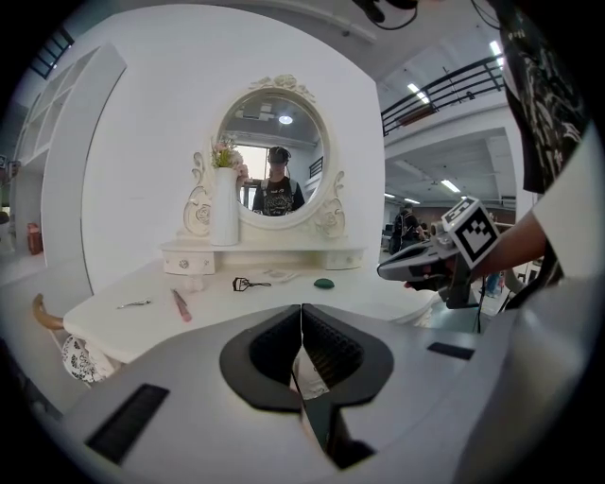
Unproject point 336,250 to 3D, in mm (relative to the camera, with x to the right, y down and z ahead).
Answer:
(125, 40, 501)

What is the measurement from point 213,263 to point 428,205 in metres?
6.790

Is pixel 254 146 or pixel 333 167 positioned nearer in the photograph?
pixel 254 146

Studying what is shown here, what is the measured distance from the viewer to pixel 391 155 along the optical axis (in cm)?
250.7

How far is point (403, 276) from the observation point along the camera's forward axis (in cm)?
19.4

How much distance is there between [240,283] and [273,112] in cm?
67.8

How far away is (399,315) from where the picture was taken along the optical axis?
25.3 centimetres

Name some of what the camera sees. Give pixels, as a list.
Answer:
- curler (248,282)

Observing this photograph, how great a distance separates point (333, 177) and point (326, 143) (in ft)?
0.546

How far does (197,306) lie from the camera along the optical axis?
23.5 cm

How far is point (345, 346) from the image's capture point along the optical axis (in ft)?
0.204

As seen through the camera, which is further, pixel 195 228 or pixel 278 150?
pixel 278 150

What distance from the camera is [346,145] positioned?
1.975ft

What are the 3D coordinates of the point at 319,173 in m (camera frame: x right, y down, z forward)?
(0.084, -0.292, 0.599)

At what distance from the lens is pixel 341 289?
37.6 cm

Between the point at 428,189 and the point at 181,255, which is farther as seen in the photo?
the point at 428,189

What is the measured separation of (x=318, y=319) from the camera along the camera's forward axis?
8.3 centimetres

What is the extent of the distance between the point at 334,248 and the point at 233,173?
0.421 m
